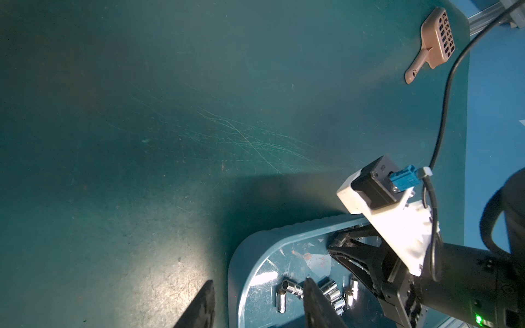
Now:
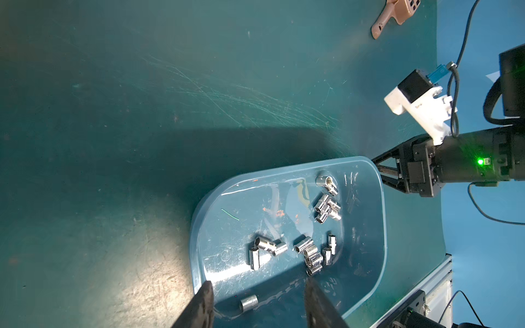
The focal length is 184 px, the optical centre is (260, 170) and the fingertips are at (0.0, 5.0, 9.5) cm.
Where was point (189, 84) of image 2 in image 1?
[237, 135]
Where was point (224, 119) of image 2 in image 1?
[264, 166]
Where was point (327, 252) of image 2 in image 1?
[349, 296]
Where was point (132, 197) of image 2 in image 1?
[179, 240]
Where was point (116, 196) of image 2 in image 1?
[167, 239]
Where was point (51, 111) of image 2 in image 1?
[123, 163]
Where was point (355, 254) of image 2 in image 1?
[374, 303]
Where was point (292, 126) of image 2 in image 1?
[324, 171]
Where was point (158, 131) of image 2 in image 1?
[207, 179]
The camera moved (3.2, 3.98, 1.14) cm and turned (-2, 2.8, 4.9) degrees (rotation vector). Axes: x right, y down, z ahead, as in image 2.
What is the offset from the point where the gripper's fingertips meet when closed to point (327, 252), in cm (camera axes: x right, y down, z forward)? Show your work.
Same point in image 1: (349, 296)
Lens distortion: small, but non-square pixels can throw off triangulation
Estimated depth ~ 26.5 cm
Right of the camera ~ 9.7 cm
Down from the camera ~ 11.0 cm
From the fingertips = (right, down, depth) - fingertips = (9.7, 11.0, 26.5) - (0.0, 5.0, 9.5) = (9.7, 6.0, 17.0) cm
Between the fingers? no
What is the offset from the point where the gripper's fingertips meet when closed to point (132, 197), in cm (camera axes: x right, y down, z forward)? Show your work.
Same point in image 1: (179, 240)
Lens distortion: small
With the camera's turn undone = (179, 240) rotated by (2, -2.8, -4.9) degrees = (175, 241)
Disparity in y = 241 - 197 = 44 px
Pixels from centre = 241 - 170 = 71 px
Depth = (focal length * move down - pixels from centre * move ahead) / disparity = (184 * 3.98 - 71 * 1.14) / 44 = (732.32 - 80.94) / 44 = 651.38 / 44 = 14.8 cm
Right of the camera ~ -10.3 cm
Down from the camera ~ 2.0 cm
From the fingertips = (right, down, depth) - fingertips = (-10.3, 2.0, 14.8) - (0.0, 5.0, 9.5) = (-10.3, -3.0, 5.3) cm
Between the fingers? no
